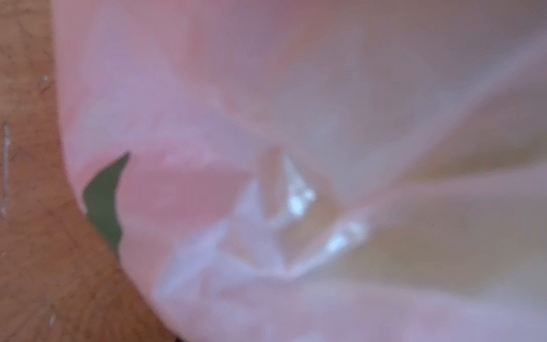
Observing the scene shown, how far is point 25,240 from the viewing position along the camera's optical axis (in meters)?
0.081

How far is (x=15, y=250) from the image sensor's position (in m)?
0.081

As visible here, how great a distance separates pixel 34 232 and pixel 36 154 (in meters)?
0.019

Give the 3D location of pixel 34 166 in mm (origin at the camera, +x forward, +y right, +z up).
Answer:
(79, -61, 1)

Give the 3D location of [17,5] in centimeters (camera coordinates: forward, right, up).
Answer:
(7.1, -6.3, 3.8)

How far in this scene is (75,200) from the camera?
3.30 inches

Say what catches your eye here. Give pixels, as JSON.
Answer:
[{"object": "pink translucent plastic bag", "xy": [378, 75]}, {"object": "shiny crinkle", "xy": [293, 207]}]

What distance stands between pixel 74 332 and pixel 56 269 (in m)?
0.017

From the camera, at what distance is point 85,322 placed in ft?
0.294

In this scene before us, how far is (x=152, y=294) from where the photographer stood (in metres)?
0.093

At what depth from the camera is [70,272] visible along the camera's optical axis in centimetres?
8.6

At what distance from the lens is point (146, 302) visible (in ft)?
0.310

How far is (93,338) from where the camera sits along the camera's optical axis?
0.091 m

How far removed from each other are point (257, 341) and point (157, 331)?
2.8 centimetres
